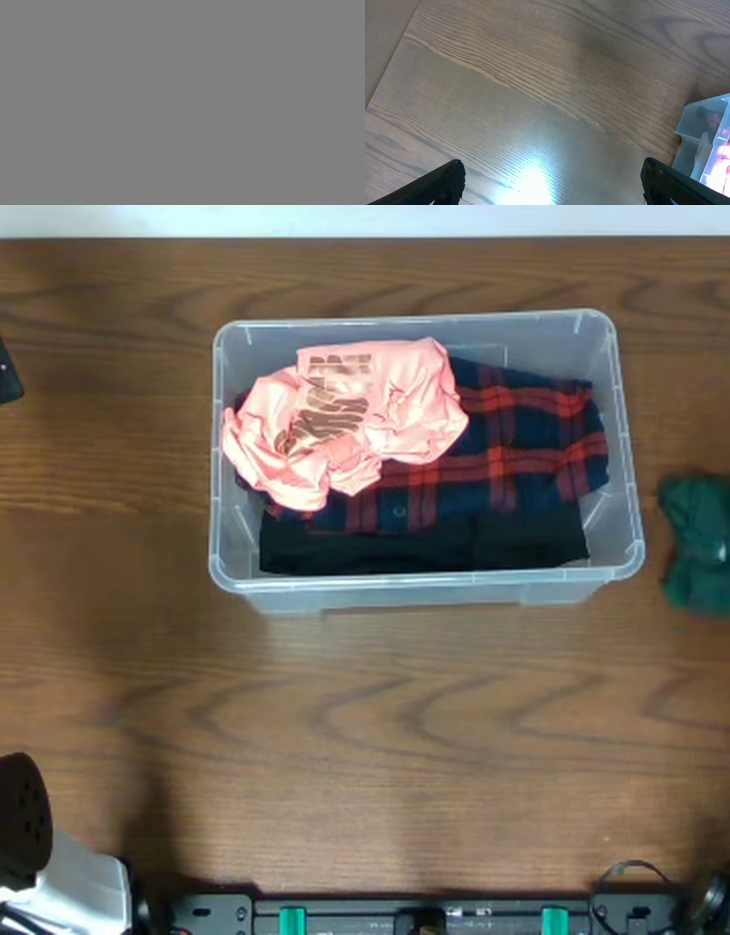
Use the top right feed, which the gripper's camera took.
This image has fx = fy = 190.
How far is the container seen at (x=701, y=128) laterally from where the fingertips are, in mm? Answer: 245 mm right
